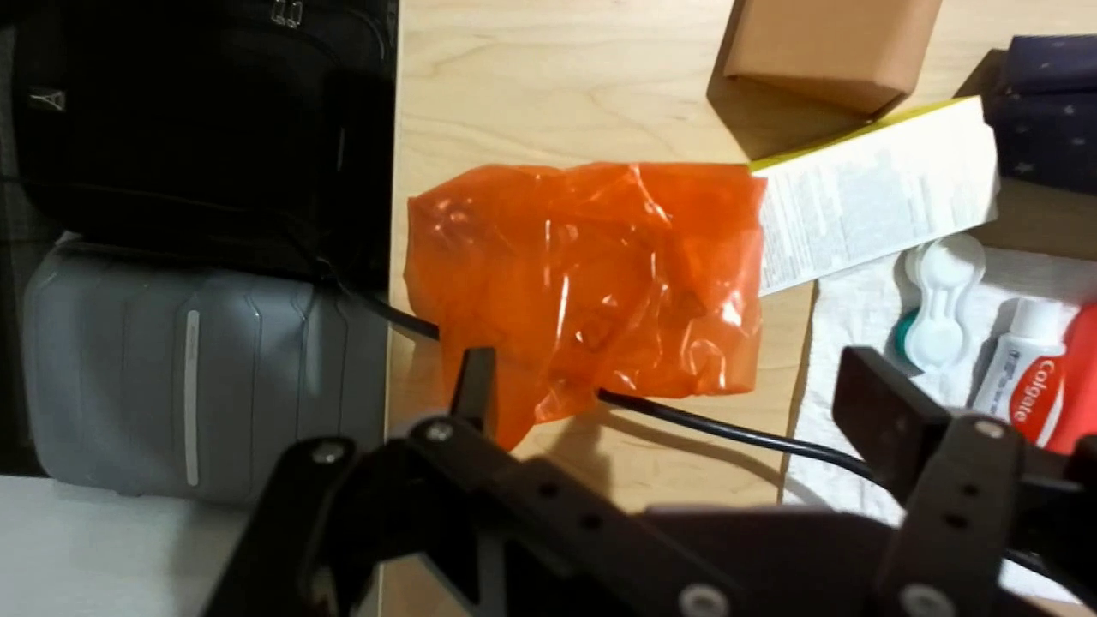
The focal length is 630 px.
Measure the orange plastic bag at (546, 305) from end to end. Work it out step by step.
Actual span ~ 14.5 cm
Edge pixels: (414, 309), (757, 301)
Span in the image = sqrt((757 - 414)**2 + (309 - 301)**2) = 343 px
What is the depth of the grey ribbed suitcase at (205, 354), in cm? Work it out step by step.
Actual span ~ 32.6 cm
Edge pixels: (181, 497), (220, 270)
Span in the image = sqrt((220 - 181)**2 + (497 - 270)**2) = 230 px
Distance = focal length * actual span / span in the image = 630 * 32.6 / 230 = 89.3 cm
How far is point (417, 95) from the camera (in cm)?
26.7
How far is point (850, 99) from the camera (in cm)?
24.8
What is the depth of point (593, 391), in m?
0.25
